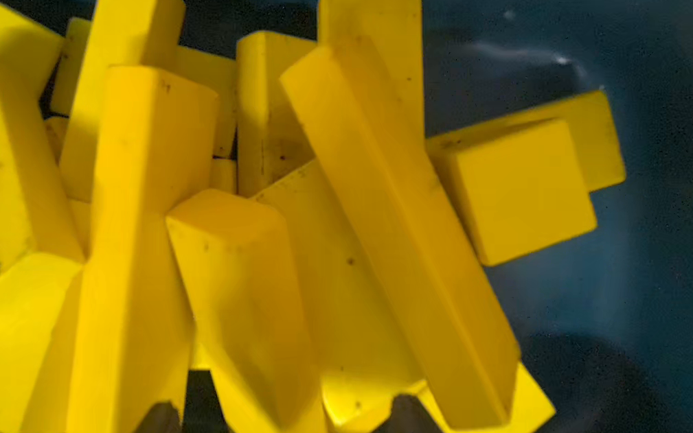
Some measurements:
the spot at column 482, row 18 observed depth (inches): 6.0
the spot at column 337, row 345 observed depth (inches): 4.9
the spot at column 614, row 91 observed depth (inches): 6.8
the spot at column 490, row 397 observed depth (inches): 4.4
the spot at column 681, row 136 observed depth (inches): 6.3
